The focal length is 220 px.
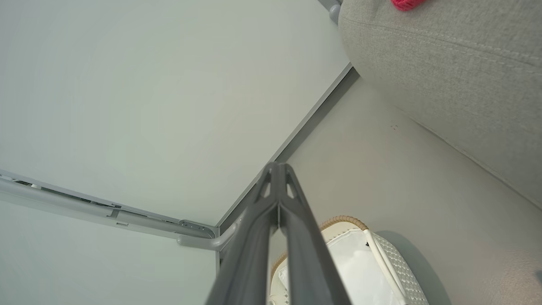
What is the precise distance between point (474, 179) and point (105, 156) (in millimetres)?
1028

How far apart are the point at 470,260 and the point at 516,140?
0.308 m

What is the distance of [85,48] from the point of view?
0.573 metres

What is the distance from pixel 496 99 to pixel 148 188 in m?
0.988

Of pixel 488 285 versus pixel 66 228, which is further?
pixel 66 228

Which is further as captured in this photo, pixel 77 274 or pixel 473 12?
pixel 77 274

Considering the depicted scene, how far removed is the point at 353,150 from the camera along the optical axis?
67.9 centimetres

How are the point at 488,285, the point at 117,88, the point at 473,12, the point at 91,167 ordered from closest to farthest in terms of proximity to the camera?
the point at 473,12 < the point at 488,285 < the point at 117,88 < the point at 91,167

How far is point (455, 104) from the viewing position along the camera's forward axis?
217 millimetres

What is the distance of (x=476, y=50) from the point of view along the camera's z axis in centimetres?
17.6

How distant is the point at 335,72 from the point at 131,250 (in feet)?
3.045

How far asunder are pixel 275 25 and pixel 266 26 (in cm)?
2.6

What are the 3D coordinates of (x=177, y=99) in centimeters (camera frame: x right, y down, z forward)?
(-29.0, -16.7, 70.4)

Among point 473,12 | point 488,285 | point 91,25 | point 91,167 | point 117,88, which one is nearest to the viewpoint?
point 473,12

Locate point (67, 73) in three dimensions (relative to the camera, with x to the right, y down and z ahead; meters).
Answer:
(-0.551, -0.214, 0.594)

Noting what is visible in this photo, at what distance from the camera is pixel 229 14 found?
60.7 centimetres

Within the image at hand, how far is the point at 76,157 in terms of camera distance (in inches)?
28.78

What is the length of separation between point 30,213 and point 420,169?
1.118 meters

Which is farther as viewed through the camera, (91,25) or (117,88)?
(117,88)

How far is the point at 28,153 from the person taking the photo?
0.677m

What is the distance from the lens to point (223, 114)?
2.486 feet

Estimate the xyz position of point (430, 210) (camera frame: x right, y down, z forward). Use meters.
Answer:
(0.333, 0.120, 0.443)

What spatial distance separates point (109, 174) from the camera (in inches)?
31.54
